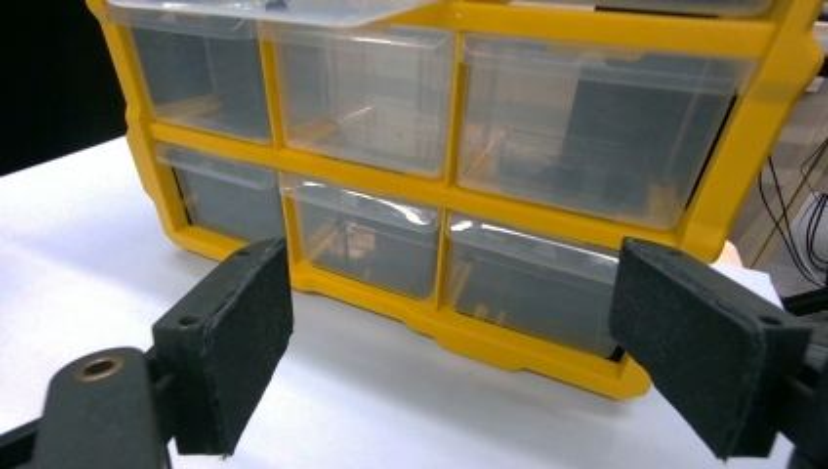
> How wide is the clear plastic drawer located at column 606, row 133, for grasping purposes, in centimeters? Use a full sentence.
For the clear plastic drawer located at column 606, row 133, the width is 8.0 cm.
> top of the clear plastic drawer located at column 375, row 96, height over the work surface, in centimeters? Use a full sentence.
Measured up from the work surface, the highest point of the clear plastic drawer located at column 375, row 96 is at 19.6 cm.
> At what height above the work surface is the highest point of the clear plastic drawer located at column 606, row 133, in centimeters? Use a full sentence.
The top of the clear plastic drawer located at column 606, row 133 is 19.6 cm above the work surface.
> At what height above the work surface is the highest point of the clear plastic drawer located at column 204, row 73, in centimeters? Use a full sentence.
Measured up from the work surface, the highest point of the clear plastic drawer located at column 204, row 73 is at 19.3 cm.
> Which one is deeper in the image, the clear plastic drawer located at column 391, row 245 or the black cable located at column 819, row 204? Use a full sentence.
In terms of distance to the camera, between the black cable located at column 819, row 204 and the clear plastic drawer located at column 391, row 245 the larger belongs to the black cable.
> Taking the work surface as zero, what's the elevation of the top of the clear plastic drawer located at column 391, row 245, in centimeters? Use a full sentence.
The top of the clear plastic drawer located at column 391, row 245 is 9.9 cm above the work surface.
